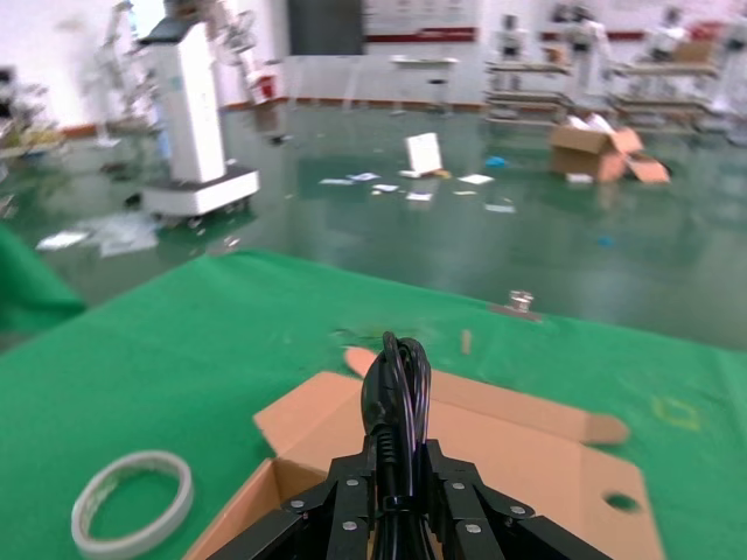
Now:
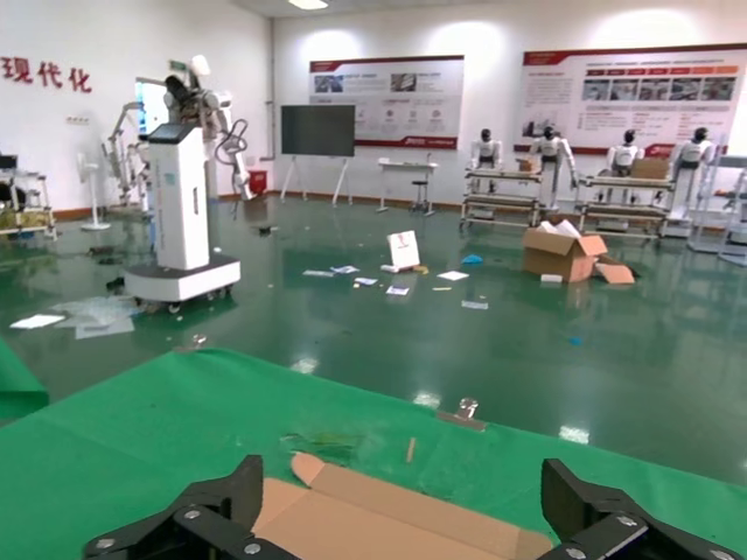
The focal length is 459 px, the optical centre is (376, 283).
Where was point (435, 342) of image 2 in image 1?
[460, 247]
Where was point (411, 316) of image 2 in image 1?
[434, 222]
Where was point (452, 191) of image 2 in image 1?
[472, 90]
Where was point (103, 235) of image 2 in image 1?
[113, 152]
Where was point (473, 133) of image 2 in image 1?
[495, 21]
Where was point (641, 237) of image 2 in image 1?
[676, 132]
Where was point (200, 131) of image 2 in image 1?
[202, 27]
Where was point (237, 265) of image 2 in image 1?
[254, 175]
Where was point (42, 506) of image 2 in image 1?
[103, 402]
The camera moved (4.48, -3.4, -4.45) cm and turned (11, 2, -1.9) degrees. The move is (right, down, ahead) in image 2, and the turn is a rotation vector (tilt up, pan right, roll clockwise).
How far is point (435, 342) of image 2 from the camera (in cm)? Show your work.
Match in image 1: (460, 247)
Lens distortion: small
With the camera's turn undone = (460, 247) rotated by (-11, -2, 1.9) degrees = (443, 338)
Parallax in x = 443 - 435 = 8 px, too small to triangulate
Depth: about 287.3 cm
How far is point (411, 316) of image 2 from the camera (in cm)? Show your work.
Match in image 1: (434, 222)
Lens distortion: small
With the camera's turn undone = (434, 222) rotated by (-11, -2, 1.9) degrees = (418, 312)
Parallax in x = 418 - 411 = 7 px, too small to triangulate
Depth: about 327.1 cm
